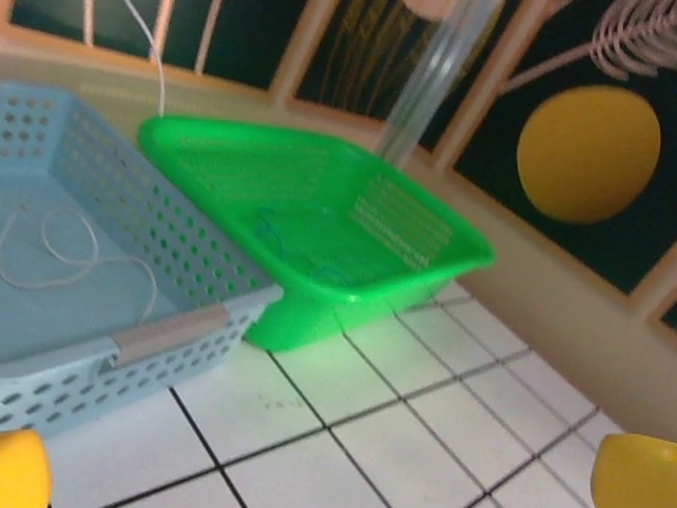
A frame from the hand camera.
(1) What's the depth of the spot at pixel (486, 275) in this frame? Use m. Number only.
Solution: 0.823
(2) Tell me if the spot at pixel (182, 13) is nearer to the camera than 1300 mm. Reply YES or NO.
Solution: YES.
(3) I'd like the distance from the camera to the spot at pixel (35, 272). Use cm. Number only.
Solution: 39.0
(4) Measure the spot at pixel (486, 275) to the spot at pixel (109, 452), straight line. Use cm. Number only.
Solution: 62.8
